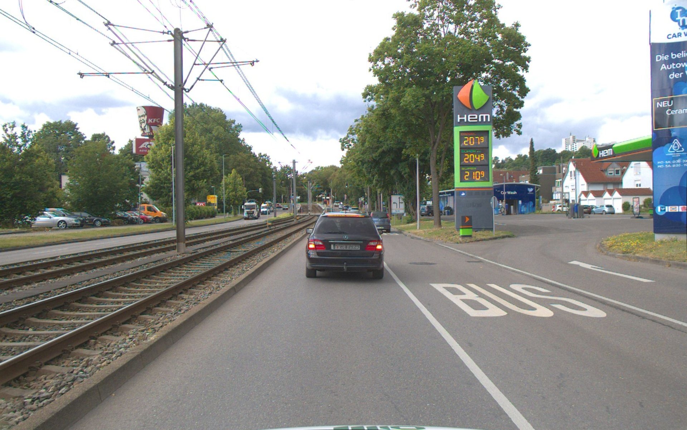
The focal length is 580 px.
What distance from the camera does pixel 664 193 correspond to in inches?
744

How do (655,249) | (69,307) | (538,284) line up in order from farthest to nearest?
(655,249)
(538,284)
(69,307)

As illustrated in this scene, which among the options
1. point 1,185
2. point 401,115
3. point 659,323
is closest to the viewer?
point 659,323

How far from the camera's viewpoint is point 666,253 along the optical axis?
1609 centimetres

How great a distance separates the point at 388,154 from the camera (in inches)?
1977

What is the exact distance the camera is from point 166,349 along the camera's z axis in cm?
621

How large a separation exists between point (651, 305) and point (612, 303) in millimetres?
588

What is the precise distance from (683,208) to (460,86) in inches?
590

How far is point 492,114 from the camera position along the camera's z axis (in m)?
37.1

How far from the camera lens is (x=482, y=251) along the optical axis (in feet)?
73.1

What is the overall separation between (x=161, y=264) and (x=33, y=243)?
60.5ft

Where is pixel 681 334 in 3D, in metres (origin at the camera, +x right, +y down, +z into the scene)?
(4.24, 1.49, 7.36)

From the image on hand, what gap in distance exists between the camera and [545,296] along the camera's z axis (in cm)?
1064

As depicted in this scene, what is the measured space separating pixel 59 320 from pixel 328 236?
5561mm

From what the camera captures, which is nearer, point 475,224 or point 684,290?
point 684,290

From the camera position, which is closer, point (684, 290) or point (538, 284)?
point (684, 290)

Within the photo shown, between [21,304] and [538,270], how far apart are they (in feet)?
38.4

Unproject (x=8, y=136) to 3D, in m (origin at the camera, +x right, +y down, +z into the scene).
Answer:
(-25.30, -5.28, 42.91)

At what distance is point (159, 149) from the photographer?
2554 inches

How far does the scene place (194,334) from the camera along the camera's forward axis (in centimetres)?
703

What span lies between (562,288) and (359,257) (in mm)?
4127

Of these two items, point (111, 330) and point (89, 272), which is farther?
point (89, 272)

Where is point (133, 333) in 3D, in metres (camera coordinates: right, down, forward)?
(-2.55, 1.37, 6.81)
